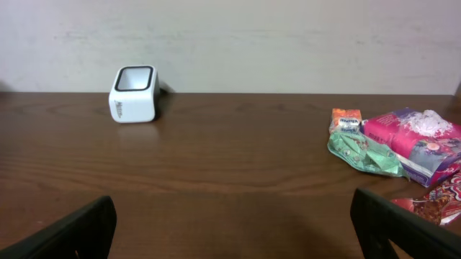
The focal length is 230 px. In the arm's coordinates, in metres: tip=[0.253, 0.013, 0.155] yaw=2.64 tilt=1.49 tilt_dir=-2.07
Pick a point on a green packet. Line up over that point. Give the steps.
Green packet: pixel (360, 152)
Where the gripper would land: below the image
Offset right in the image ≈ 0.197 m
Offset up in the image ≈ 0.225 m
Image right, in the arm's axes = (cos(yaw), sin(yaw)) = (cos(2.64), sin(2.64)) = (-0.877, 0.481)
Image up, in the arm's axes = (-sin(yaw), cos(yaw)) = (-0.481, -0.877)
Move = offset right × image right + offset up × image up = 0.197 × (-0.877, 0.481) + 0.225 × (-0.481, -0.877) = (-0.281, -0.103) m
New position = tip + move = (0.253, 0.013) + (-0.281, -0.103) = (-0.028, -0.090) m
Length of the move = √((-0.281)² + (-0.103)²) = 0.299 m
Already lined up (within 0.02 m)? 0.299 ≥ 0.02, so no
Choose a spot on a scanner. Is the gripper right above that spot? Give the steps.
Scanner: pixel (133, 93)
Where the gripper would land: below the image
Offset right in the image ≈ -0.193 m
Offset up in the image ≈ 0.373 m
Image right, in the arm's axes = (cos(yaw), sin(yaw)) = (cos(2.64), sin(2.64)) = (-0.877, 0.481)
Image up, in the arm's axes = (-sin(yaw), cos(yaw)) = (-0.481, -0.877)
Move = offset right × image right + offset up × image up = -0.193 × (-0.877, 0.481) + 0.373 × (-0.481, -0.877) = (-0.010, -0.420) m
New position = tip + move = (0.253, 0.013) + (-0.010, -0.420) = (0.243, -0.407) m
Length of the move = √((-0.010)² + (-0.420)²) = 0.420 m
Lined up (within 0.02 m)? 0.420 ≥ 0.02, so no
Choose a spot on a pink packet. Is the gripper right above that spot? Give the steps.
Pink packet: pixel (422, 140)
Where the gripper would land: below the image
Offset right in the image ≈ 0.273 m
Offset up in the image ≈ 0.216 m
Image right, in the arm's axes = (cos(yaw), sin(yaw)) = (cos(2.64), sin(2.64)) = (-0.877, 0.481)
Image up, in the arm's axes = (-sin(yaw), cos(yaw)) = (-0.481, -0.877)
Move = offset right × image right + offset up × image up = 0.273 × (-0.877, 0.481) + 0.216 × (-0.481, -0.877) = (-0.343, -0.058) m
New position = tip + move = (0.253, 0.013) + (-0.343, -0.058) = (-0.090, -0.045) m
Length of the move = √((-0.343)² + (-0.058)²) = 0.348 m
Lined up (within 0.02 m)? 0.348 ≥ 0.02, so no
